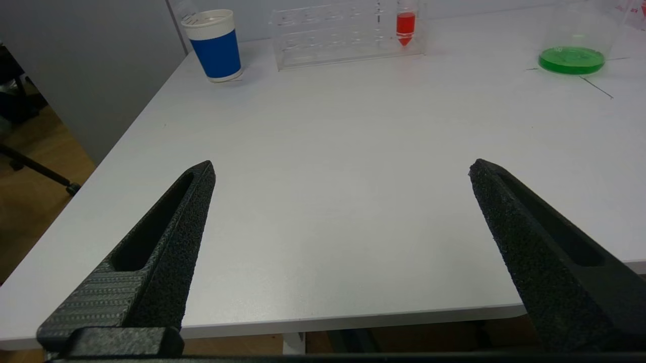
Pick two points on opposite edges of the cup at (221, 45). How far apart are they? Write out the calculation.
Actual span ≈ 6.7 cm
Edge pixels: (194, 49), (237, 43)
Apparent span = √((237 − 194)² + (49 − 43)²) = 43 px
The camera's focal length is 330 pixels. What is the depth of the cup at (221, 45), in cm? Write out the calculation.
Distance = focal length × actual span ÷ apparent span = 330 × 6.7 ÷ 43 = 51.4 cm
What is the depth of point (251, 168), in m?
0.35
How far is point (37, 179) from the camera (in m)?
1.84
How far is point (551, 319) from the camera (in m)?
0.08
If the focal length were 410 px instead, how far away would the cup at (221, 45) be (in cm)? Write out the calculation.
Distance = focal length × actual span ÷ apparent span = 410 × 6.7 ÷ 43 = 63.9 cm
